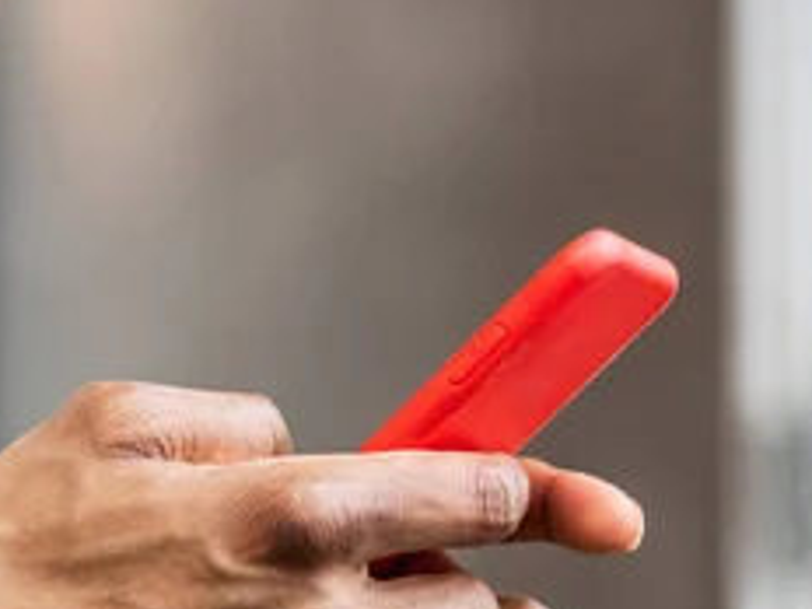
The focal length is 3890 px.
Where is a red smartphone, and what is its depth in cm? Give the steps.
Location: (537, 351)
Edges: (365, 449), (663, 257)
Span in pixels = √((663 - 365)² + (449 - 257)²) = 354 px
True span ≈ 8.2 cm
Distance = focal length · true span / span in pixels = 3890 · 8.2 / 354 = 90.1 cm
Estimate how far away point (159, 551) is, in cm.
91.9
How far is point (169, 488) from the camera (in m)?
0.91
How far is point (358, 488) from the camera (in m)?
0.90
